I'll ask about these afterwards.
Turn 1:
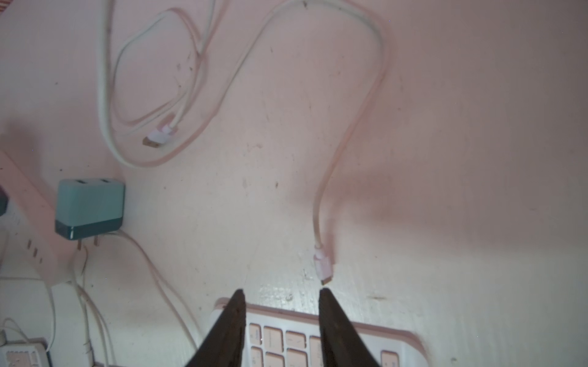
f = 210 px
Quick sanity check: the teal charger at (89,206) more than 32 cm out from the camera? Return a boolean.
False
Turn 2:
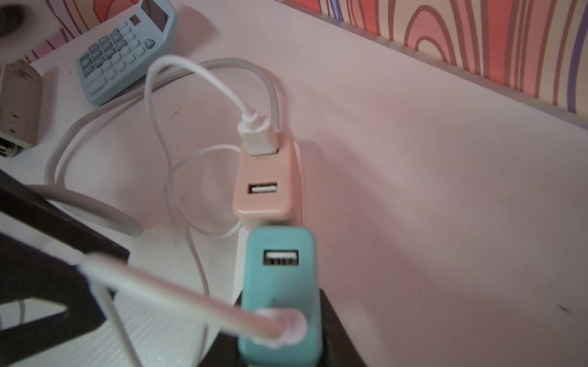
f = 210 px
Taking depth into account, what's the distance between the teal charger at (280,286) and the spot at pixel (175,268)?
About 11.1 cm.
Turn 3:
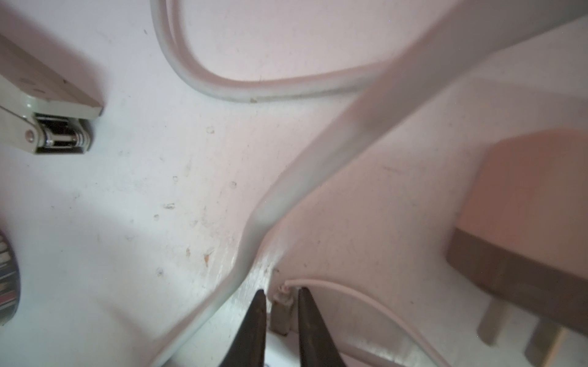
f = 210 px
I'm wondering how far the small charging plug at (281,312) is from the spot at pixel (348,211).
About 5.6 cm.
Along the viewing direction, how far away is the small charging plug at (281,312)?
About 9.8 cm.
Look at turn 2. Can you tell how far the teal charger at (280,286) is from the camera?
About 7.2 cm.
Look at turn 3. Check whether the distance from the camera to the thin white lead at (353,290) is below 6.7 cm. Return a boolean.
False
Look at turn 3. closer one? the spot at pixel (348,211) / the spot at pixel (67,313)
The spot at pixel (348,211).
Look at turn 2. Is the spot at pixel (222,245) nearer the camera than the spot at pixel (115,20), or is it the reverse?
The spot at pixel (222,245).
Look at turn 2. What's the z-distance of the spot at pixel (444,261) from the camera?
About 12.6 cm.
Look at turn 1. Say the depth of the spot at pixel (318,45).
About 13.2 cm.
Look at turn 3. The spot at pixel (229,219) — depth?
About 10.5 cm.
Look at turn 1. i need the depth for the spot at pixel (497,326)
About 10.7 cm.
